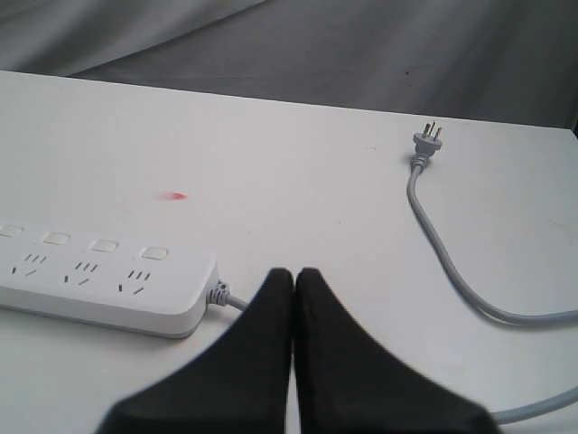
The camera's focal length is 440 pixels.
1. Find the depth of pixel (27, 289).
12 inches
2. Tell me the distance from the camera to pixel (534, 103).
46 inches
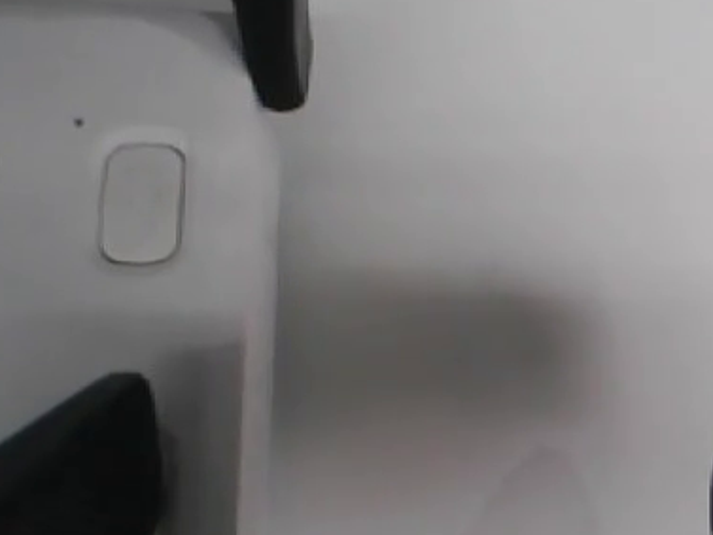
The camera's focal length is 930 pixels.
3. Find the depth of pixel (570, 331).
6 inches
4. Tell me the distance from the camera to pixel (468, 241).
6 inches
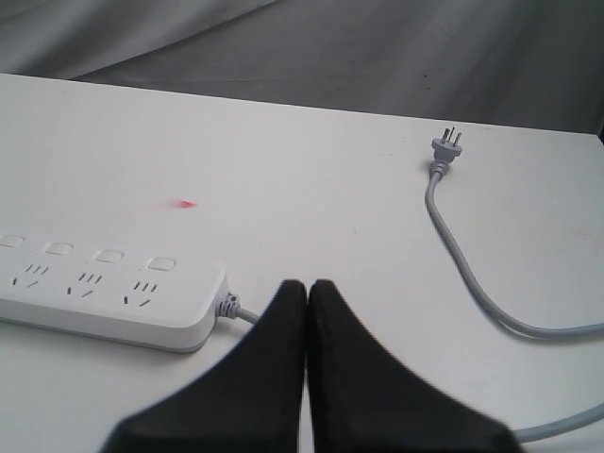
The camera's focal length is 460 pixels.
5. Find the depth of pixel (319, 344).
3 inches
6. Tell me the distance from the camera to pixel (192, 372).
12 inches
